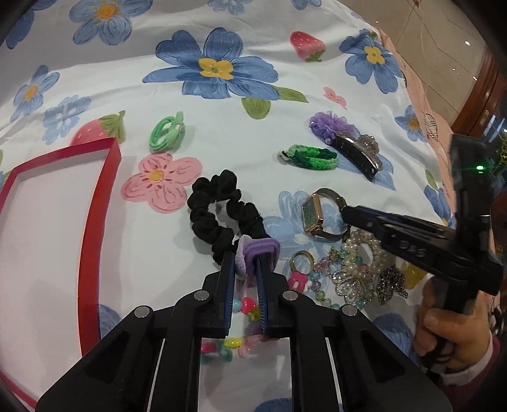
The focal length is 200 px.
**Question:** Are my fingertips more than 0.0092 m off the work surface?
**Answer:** yes

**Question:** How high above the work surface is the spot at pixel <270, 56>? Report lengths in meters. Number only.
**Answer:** 0.045

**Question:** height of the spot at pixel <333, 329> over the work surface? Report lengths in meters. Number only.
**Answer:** 0.078

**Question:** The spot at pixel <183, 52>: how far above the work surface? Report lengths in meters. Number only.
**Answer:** 0.047

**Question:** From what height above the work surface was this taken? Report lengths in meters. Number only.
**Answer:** 0.149

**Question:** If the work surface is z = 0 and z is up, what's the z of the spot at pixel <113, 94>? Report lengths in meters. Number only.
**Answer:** 0.017

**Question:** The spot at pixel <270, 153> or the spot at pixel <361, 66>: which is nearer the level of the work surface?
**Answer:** spot at pixel <270, 153>

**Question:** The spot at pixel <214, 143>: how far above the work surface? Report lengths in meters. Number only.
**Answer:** 0.000

